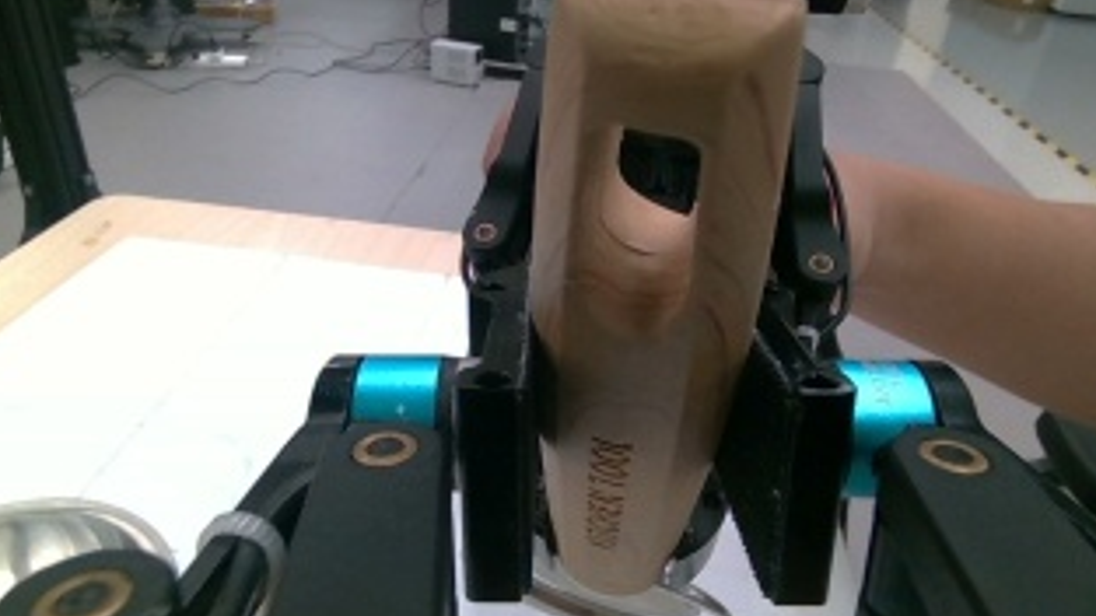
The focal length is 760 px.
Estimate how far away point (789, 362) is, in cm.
8.3
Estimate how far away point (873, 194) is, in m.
0.27
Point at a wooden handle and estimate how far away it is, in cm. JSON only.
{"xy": [677, 33], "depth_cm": 7.0}
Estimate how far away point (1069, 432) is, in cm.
43.7
